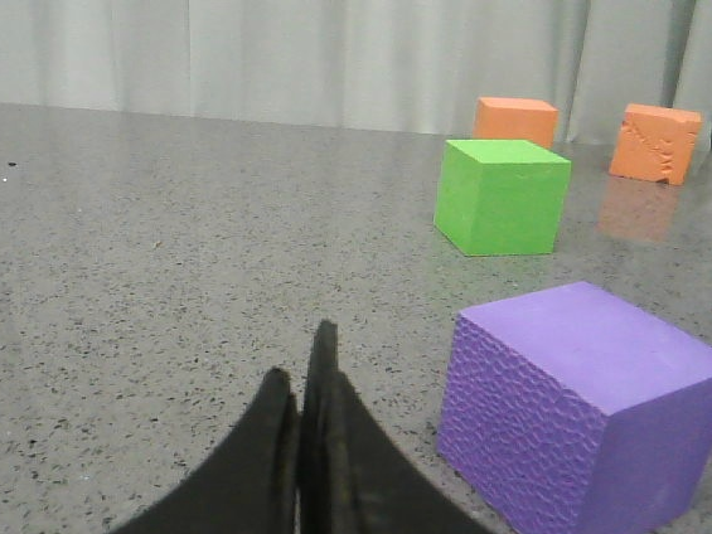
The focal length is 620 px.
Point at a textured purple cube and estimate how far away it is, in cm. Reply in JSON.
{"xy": [575, 416], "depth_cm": 16.6}
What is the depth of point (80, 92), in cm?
74.7
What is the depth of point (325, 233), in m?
0.422
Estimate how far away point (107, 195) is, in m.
0.469
